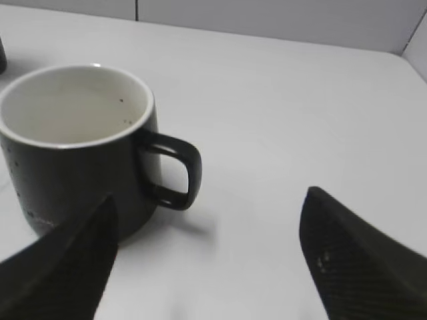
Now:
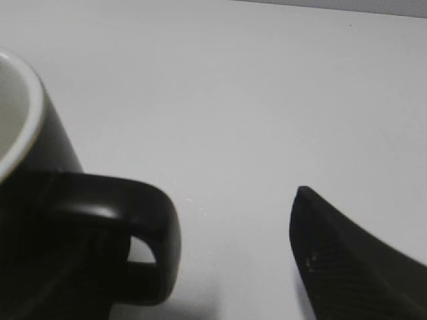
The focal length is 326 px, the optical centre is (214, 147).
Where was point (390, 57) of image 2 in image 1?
[342, 82]
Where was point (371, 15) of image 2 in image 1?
[335, 51]
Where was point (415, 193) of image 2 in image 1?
[340, 165]
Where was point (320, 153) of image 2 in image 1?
[284, 140]
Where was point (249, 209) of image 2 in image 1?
[237, 167]
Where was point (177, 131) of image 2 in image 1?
[195, 124]
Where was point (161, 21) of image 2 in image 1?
[182, 52]
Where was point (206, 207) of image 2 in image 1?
[212, 165]
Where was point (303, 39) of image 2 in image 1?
[282, 68]
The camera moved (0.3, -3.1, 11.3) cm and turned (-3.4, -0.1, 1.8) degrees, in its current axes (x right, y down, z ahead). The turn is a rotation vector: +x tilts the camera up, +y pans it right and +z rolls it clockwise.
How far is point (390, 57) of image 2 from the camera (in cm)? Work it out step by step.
Match in image 1: (342, 82)
Lens distortion: small
With the camera's turn undone = (342, 82) rotated by (3.4, 0.1, -1.8) degrees = (342, 57)
Shift in x = 342 - 390 = -48 px
Pixels from centre = 342 - 214 = 128 px
Depth = (focal length * move right - pixels from centre * move ahead) / shift = (326 * 0.3 - 128 * 11.3) / (-48) = (97.8 - 1446.4) / (-48) = -1348.6 / (-48) = 28.1 cm
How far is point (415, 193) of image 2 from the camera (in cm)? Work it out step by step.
Match in image 1: (340, 165)
Lens distortion: small
With the camera's turn undone = (340, 165) rotated by (3.4, 0.1, -1.8) degrees = (341, 142)
Shift in x = 341 - 415 = -74 px
Pixels from centre = 341 - 214 = 127 px
Depth = (focal length * move right - pixels from centre * move ahead) / shift = (326 * 0.3 - 127 * 11.3) / (-74) = (97.8 - 1435.1) / (-74) = -1337.3 / (-74) = 18.1 cm
